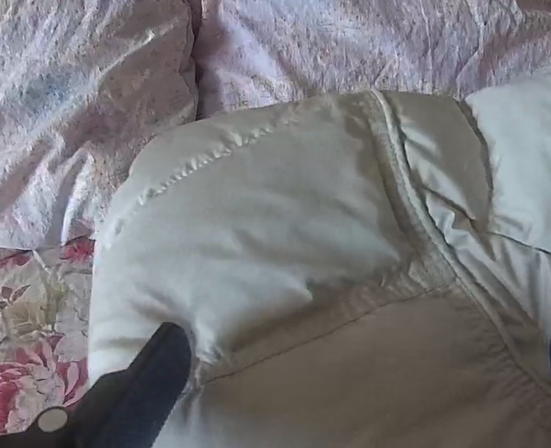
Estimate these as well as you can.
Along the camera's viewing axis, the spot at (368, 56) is 15 inches out.
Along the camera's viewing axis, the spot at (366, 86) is 16 inches out.
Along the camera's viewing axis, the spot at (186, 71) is 16 inches out.
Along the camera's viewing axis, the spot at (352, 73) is 15 inches out.
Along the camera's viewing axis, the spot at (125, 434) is 3 inches out.
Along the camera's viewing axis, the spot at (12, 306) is 13 inches out.
